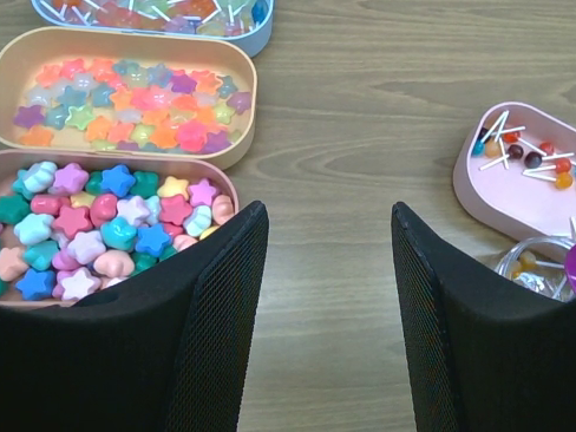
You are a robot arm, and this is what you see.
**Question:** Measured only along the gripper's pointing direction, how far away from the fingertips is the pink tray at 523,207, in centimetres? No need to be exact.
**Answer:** Something like 14 cm.

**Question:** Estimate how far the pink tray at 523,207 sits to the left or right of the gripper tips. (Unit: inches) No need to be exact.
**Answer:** Roughly 6 in to the right.

